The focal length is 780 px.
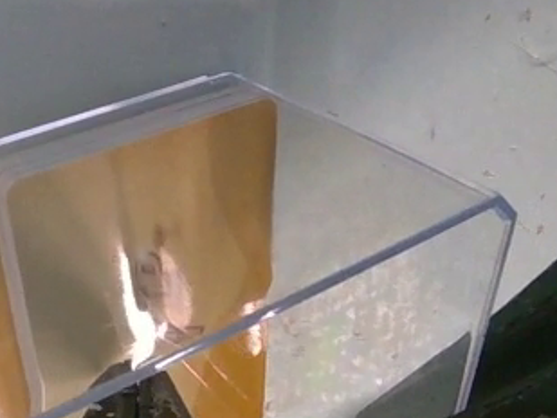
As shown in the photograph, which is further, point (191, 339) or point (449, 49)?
point (449, 49)

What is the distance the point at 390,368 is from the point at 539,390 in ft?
0.343

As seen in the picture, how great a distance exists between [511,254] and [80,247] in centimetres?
13.1

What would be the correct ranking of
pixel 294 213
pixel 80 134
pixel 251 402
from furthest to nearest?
pixel 251 402, pixel 294 213, pixel 80 134

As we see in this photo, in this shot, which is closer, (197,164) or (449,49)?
(197,164)

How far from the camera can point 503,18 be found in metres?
0.179

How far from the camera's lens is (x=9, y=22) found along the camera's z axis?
12.8cm

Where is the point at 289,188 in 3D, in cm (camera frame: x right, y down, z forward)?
(0.2, -0.4, 16.2)

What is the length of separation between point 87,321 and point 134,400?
25 millimetres

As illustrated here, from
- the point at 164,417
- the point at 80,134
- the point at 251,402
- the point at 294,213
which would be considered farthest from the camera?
the point at 251,402

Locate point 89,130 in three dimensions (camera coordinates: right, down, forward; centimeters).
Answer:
(-3.5, -1.5, 14.3)

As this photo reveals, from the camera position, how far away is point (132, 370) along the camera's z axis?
0.138 meters

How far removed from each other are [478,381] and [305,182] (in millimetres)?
53

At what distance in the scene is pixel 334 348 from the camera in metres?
0.209

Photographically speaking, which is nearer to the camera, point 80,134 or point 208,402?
point 80,134

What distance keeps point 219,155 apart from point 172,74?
18 mm

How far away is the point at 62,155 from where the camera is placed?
13.4 cm

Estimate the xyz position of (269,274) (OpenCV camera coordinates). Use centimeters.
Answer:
(-0.2, 1.4, 16.4)

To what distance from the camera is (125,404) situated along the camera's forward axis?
0.117 metres

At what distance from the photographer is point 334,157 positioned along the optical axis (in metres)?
0.172

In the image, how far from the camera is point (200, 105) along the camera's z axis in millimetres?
148

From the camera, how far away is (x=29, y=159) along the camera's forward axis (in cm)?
13.5

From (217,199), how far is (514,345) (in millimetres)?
58
